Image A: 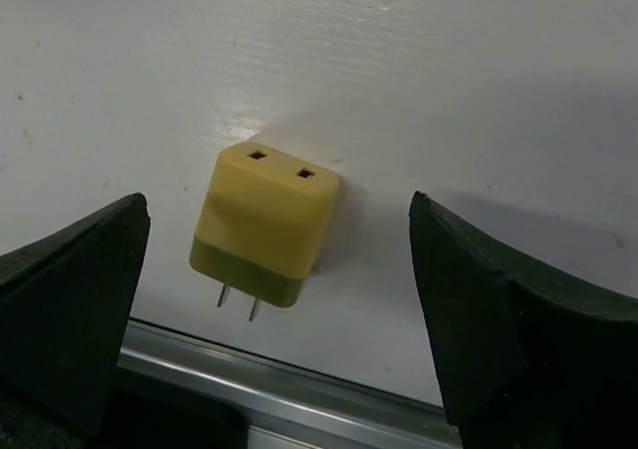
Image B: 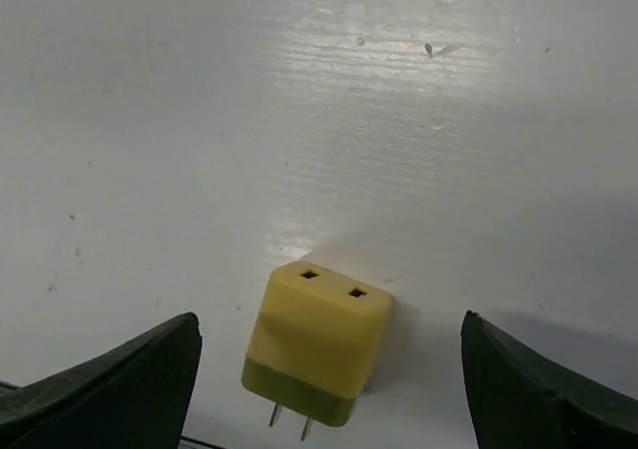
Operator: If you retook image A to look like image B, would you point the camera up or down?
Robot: up
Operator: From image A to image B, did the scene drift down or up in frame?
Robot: down
